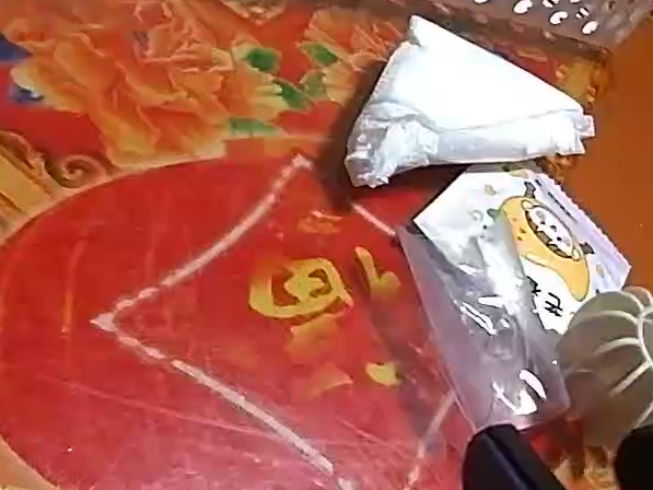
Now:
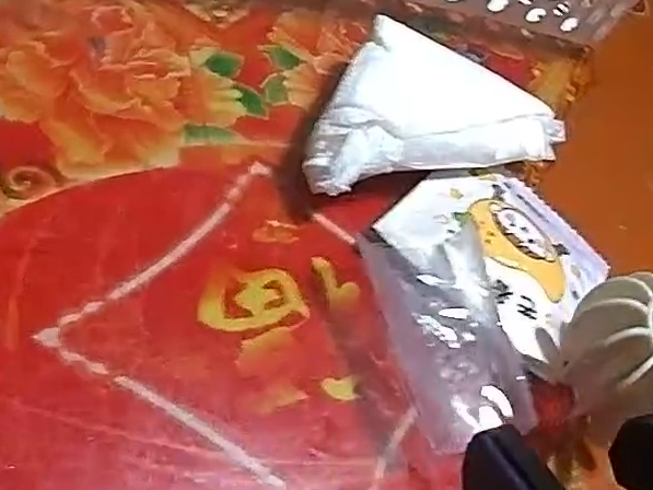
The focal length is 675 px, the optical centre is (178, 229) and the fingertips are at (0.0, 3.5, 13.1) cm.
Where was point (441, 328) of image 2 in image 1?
[479, 315]
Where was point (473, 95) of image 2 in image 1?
[505, 91]
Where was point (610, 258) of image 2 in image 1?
[631, 257]
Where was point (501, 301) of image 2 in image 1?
[532, 295]
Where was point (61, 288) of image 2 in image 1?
[115, 274]
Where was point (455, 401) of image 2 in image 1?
[495, 385]
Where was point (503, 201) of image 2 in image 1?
[534, 199]
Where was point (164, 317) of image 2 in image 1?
[215, 304]
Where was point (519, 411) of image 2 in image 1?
[553, 397]
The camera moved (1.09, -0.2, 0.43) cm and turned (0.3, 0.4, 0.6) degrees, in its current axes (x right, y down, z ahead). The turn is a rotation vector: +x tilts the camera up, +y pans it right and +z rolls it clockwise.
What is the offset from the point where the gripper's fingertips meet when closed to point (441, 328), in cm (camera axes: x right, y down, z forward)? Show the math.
Same point in image 1: (479, 315)
Lens distortion: too large to triangulate
Estimated depth ≈ 15.7 cm
Right of the camera ≈ 6.5 cm
Down from the camera ≈ 2.5 cm
Offset = (right, down, depth) - fingertips = (6.5, 2.5, 15.7) - (0.0, 3.5, 13.1) = (6.5, -1.0, 2.6) cm
Between the fingers? no
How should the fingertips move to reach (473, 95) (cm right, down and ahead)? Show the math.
Same point in image 1: (505, 91)
Lens distortion: too large to triangulate
Estimated depth ≈ 18.7 cm
Right of the camera ≈ 8.9 cm
Down from the camera ≈ -4.0 cm
Offset = (right, down, depth) - fingertips = (8.9, -4.0, 18.7) - (0.0, 3.5, 13.1) = (8.9, -7.5, 5.6) cm
Between the fingers? no
